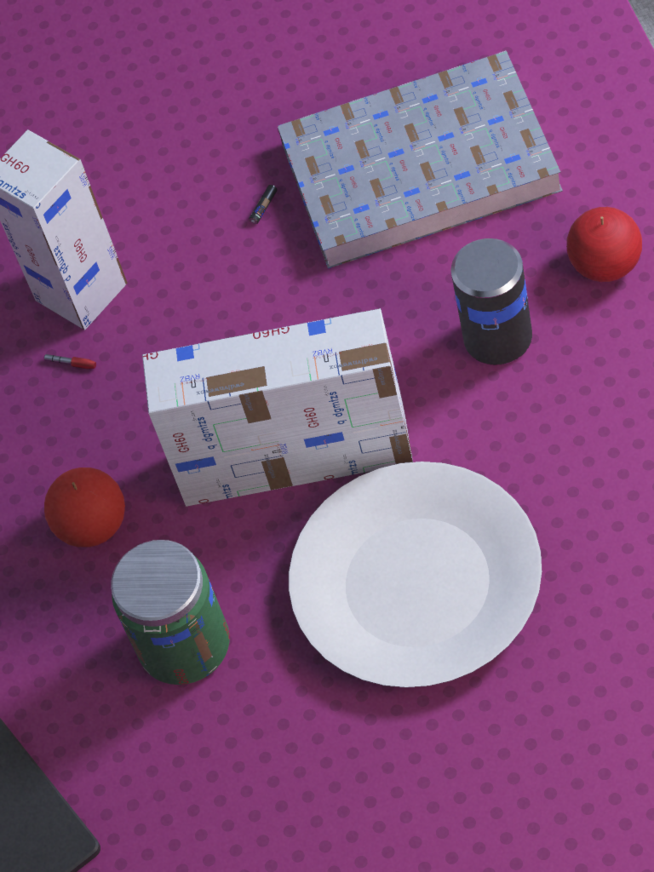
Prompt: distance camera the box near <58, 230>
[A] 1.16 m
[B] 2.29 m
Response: B

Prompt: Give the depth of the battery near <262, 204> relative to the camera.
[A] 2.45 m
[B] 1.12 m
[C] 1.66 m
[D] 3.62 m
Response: A

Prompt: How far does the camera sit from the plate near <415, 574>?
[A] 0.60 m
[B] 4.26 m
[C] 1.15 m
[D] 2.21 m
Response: D

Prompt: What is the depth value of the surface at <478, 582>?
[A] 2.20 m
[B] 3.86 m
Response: A

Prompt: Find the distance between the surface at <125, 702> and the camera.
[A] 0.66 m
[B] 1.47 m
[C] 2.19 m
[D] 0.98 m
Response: C

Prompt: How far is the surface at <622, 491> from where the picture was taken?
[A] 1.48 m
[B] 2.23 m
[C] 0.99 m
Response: B

